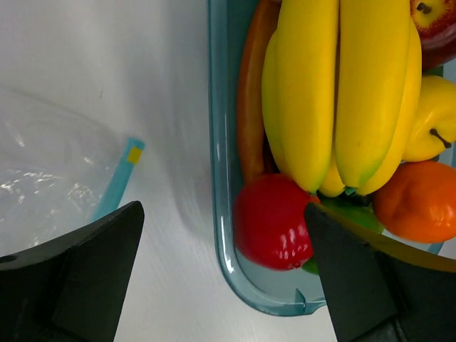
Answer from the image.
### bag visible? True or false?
True.

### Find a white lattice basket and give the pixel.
No white lattice basket in view, so I can't say.

